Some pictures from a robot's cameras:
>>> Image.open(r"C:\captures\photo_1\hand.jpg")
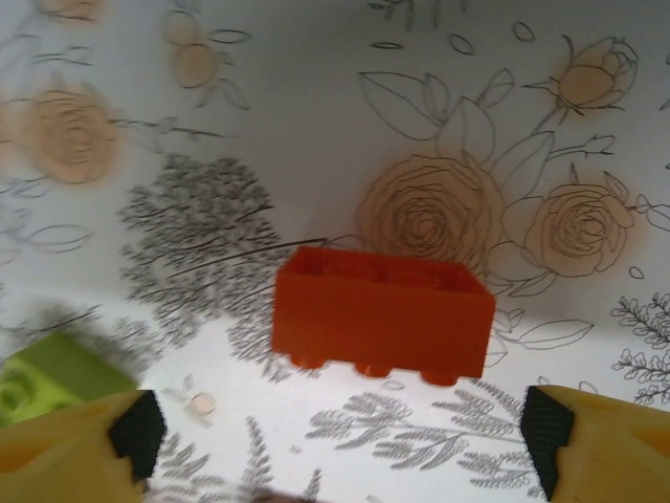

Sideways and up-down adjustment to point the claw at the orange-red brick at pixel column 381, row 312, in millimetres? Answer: 8 mm right and 23 mm up in the end effector's frame.
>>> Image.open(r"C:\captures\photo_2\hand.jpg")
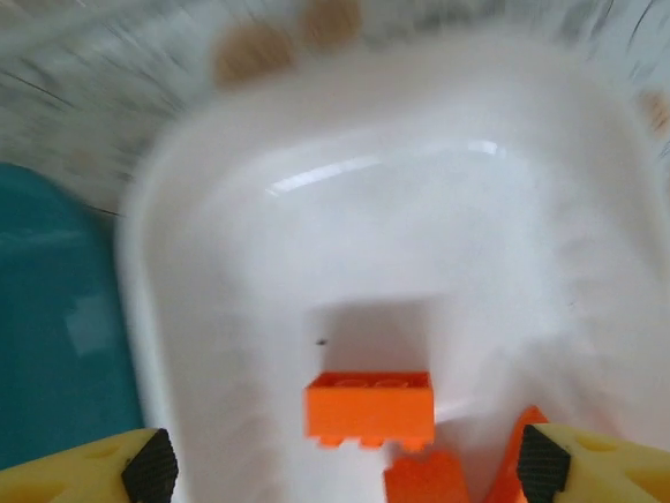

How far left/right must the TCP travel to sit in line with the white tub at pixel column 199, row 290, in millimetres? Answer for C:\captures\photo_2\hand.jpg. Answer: It comes to 53 mm left.
